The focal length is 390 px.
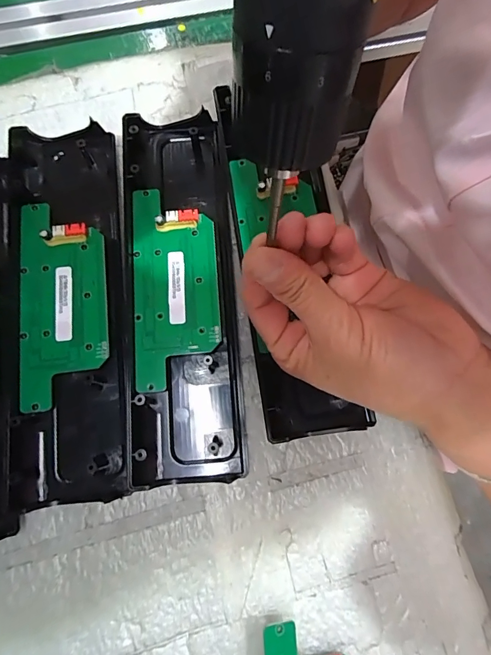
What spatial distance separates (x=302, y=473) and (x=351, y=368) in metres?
0.106

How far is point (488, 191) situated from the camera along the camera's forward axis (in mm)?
159

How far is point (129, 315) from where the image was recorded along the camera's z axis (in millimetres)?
248

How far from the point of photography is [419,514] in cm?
23.3

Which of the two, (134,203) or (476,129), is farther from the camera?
(134,203)

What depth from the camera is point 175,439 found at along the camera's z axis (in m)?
0.240

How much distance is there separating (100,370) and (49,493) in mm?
76

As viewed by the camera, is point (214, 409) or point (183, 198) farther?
point (183, 198)

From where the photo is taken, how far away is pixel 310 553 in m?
0.229

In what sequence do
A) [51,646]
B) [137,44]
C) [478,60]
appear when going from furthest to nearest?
[137,44]
[51,646]
[478,60]

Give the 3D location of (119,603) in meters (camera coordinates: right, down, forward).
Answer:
(-0.072, 0.156, 0.220)

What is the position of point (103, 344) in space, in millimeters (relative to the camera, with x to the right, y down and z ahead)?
(-90, 11, 244)

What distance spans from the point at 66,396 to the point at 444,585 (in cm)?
25.2

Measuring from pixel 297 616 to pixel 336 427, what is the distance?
0.352 ft

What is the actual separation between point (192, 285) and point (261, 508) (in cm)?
14.6

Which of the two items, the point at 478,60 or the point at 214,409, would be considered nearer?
the point at 478,60

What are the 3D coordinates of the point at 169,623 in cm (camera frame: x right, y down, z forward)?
(-4.3, 16.7, 21.9)

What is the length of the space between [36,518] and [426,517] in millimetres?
233

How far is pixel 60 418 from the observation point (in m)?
0.239

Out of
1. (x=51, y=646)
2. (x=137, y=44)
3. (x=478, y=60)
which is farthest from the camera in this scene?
(x=137, y=44)

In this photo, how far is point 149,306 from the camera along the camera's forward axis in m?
0.249

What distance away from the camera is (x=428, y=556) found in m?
0.230

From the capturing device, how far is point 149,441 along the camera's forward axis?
23.6 cm
